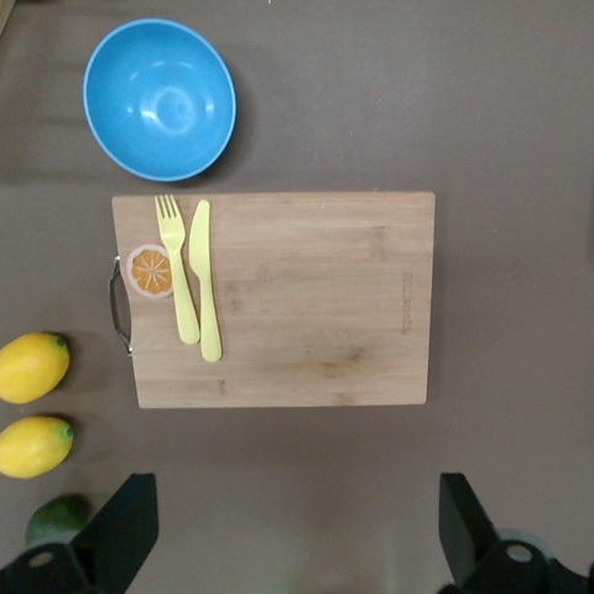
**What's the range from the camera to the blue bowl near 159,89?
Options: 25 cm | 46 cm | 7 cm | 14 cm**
46 cm

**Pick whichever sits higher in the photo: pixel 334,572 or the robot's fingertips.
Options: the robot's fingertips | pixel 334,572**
the robot's fingertips

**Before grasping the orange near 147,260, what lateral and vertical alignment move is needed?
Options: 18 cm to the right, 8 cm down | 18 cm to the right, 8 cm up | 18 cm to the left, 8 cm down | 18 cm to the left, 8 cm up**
18 cm to the left, 8 cm up

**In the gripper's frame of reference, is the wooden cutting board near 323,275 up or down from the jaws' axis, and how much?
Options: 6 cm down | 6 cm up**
6 cm up

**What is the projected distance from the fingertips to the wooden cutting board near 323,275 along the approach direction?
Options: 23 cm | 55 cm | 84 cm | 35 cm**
35 cm

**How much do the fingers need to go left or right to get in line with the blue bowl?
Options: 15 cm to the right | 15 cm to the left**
15 cm to the left

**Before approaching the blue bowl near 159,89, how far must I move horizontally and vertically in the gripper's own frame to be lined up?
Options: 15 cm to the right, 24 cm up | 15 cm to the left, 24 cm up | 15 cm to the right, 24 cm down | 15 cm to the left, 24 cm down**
15 cm to the left, 24 cm up

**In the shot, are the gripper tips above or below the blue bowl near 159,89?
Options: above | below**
below

